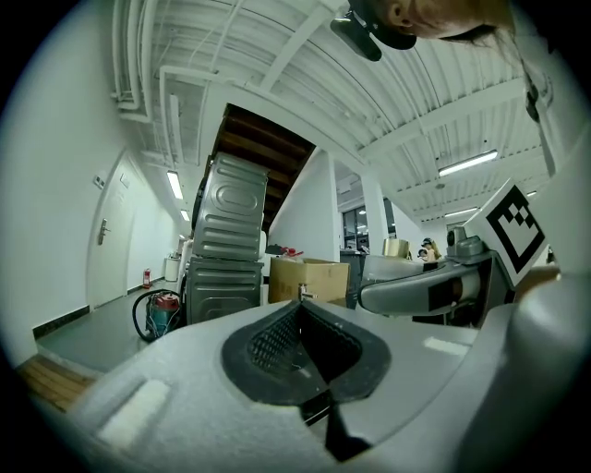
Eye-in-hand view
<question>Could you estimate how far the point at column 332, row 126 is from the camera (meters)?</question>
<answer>1.50 m</answer>
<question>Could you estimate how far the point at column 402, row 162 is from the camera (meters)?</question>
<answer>1.99 m</answer>
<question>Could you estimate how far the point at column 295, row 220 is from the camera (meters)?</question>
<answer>2.06 m</answer>
